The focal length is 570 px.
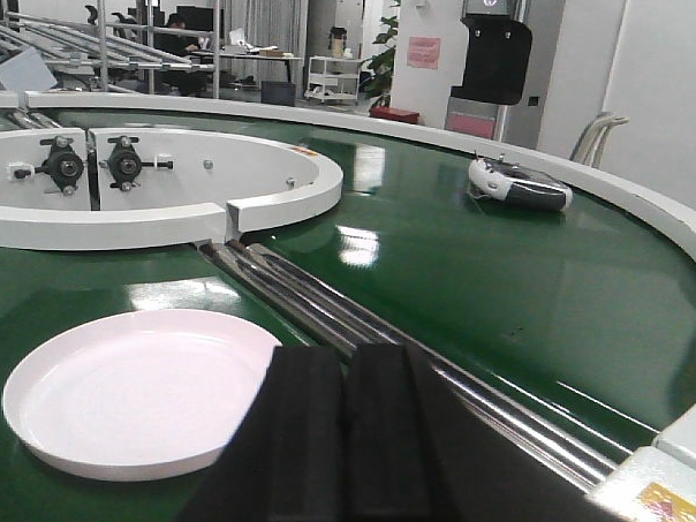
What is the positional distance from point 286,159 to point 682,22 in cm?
255.4

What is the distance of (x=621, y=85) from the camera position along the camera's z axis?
2958mm

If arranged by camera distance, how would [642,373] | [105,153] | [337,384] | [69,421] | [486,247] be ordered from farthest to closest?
[105,153]
[486,247]
[642,373]
[69,421]
[337,384]

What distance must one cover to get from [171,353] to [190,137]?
0.771 meters

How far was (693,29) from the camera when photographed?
8.799 feet

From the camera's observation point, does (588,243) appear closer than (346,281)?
No

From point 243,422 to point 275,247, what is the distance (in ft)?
1.983

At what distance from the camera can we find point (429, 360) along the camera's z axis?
486 millimetres

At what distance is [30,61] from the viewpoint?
176.3cm

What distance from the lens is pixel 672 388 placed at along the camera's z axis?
0.474 metres

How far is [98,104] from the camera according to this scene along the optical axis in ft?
4.933

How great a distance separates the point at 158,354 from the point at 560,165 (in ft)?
3.206

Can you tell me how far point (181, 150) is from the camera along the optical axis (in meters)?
1.129

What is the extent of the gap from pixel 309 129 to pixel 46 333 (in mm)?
1131

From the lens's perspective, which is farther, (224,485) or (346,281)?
(346,281)

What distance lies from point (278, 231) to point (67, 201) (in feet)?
1.737

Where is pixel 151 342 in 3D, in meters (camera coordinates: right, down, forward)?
(-0.157, 0.065, 0.458)

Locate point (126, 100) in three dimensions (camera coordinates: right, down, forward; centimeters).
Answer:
(-60.7, -43.9, 154.5)

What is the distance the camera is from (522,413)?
42.7cm

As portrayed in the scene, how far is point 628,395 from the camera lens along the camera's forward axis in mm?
460

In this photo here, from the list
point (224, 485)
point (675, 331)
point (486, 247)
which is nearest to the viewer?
point (224, 485)

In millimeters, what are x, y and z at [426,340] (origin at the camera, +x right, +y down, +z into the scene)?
(70, 71, 511)

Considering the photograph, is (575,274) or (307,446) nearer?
(307,446)
